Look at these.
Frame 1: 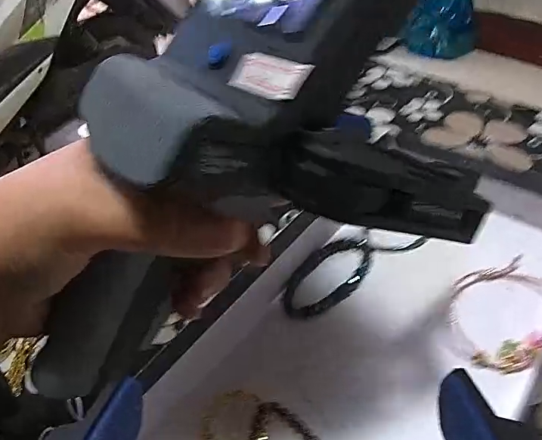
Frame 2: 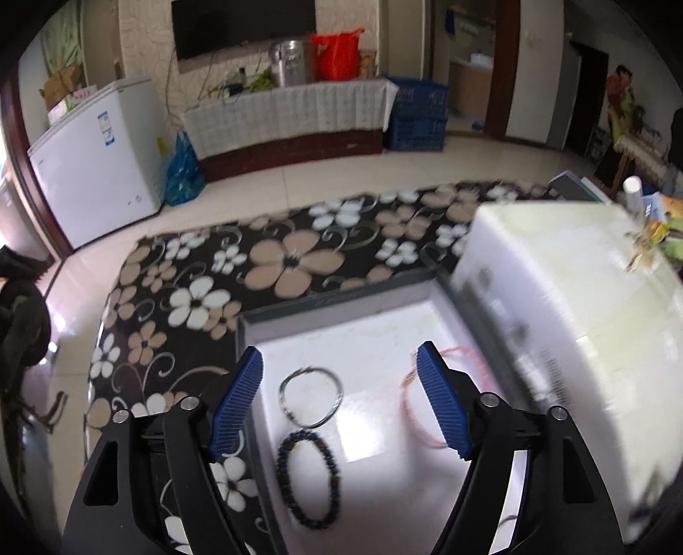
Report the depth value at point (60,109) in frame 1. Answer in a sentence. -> The depth is 120.7 centimeters.
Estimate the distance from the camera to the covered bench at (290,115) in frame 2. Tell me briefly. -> 120.2 centimeters, roughly.
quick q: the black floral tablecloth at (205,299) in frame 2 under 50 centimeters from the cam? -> Yep
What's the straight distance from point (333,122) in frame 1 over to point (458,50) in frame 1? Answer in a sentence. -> It's about 168.5 centimeters.
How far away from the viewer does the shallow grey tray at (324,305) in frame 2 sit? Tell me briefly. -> Approximately 20.2 centimeters.
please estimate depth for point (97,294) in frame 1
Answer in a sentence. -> That's 15.3 centimeters.
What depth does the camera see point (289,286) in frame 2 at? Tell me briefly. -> 25.6 centimeters from the camera.
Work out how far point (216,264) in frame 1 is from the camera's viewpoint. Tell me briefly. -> Roughly 17.1 centimeters.
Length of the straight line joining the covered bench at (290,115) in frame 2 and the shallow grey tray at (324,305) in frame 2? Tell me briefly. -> ~139.0 centimeters
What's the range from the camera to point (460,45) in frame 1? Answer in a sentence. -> That's 155.6 centimeters.
